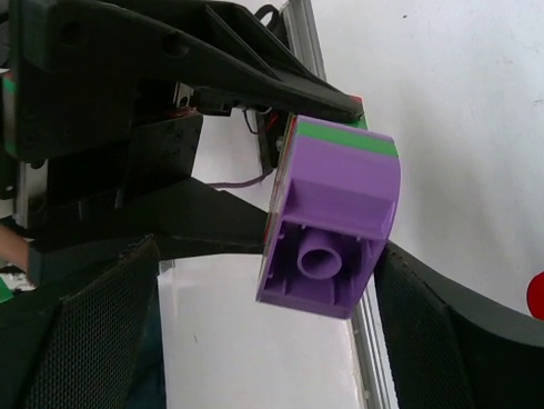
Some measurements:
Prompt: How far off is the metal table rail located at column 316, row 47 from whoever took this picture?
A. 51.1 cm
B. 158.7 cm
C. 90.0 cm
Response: A. 51.1 cm

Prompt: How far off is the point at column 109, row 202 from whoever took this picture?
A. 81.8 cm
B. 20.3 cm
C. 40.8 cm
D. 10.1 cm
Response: B. 20.3 cm

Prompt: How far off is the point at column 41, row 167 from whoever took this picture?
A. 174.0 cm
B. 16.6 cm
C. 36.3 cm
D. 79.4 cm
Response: B. 16.6 cm

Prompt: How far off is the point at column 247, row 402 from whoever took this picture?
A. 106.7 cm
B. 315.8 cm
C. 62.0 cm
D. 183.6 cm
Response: C. 62.0 cm

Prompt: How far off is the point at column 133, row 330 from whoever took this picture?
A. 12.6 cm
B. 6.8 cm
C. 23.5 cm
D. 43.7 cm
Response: A. 12.6 cm

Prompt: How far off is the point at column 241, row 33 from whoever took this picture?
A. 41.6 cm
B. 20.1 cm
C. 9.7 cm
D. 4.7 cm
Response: B. 20.1 cm

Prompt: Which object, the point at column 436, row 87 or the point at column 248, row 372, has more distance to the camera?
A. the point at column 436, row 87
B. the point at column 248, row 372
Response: B. the point at column 248, row 372

